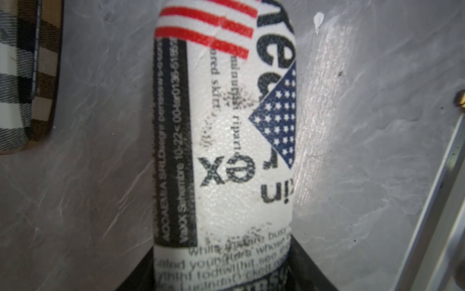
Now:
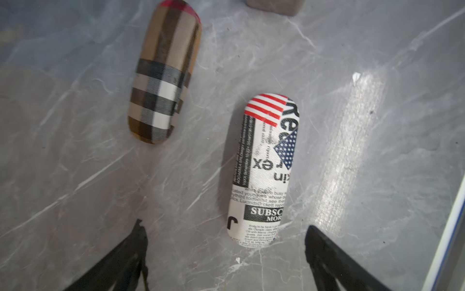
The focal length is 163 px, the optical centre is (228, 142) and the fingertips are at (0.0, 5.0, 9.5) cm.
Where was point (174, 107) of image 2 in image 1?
[28, 89]
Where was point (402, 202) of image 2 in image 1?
[376, 191]
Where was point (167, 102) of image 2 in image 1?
[2, 80]
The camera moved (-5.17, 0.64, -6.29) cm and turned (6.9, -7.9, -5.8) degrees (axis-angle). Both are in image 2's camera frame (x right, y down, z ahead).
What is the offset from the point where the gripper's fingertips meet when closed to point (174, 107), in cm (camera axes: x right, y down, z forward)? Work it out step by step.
Match in image 1: (28, 89)
Lens distortion: small
Without the rotation = (28, 89) rotated by (-6.9, 7.9, 5.8) degrees = (86, 100)
Shift in x = 86 - 174 = -88 px
Pixels from centre = 86 - 228 = -142 px
Depth = (focal length * move right - pixels from centre * move ahead) / shift = (163 * (-5.17) - (-142) * (-6.29)) / (-88) = (-842.71 - 893.18) / (-88) = -1735.89 / (-88) = 19.7 cm
Right of the camera ~ -6.5 cm
Down from the camera ~ -4.0 cm
Offset = (right, down, depth) - fingertips = (-6.5, -4.0, 19.7) - (0.0, 5.0, 9.5) = (-6.5, -9.0, 10.2) cm
If I closed now, would that point be between the fingertips? no
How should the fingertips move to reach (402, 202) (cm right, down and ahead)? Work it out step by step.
Match in image 1: (376, 191)
Lens distortion: small
Without the rotation = (376, 191) rotated by (-6.9, 7.9, 5.8) degrees = (425, 243)
Shift in y = 243 - 202 = 41 px
Pixels from centre = 243 - 142 = 101 px
Depth = (focal length * move down - pixels from centre * move ahead) / shift = (163 * 0.64 - 101 * (-6.29)) / 41 = (104.32 - (-635.29)) / 41 = 739.61 / 41 = 18.0 cm
Right of the camera ~ 19.4 cm
Down from the camera ~ 6.2 cm
Offset = (right, down, depth) - fingertips = (19.4, 6.2, 18.0) - (0.0, 5.0, 9.5) = (19.4, 1.2, 8.5) cm
If I closed now, would that point be between the fingertips? no
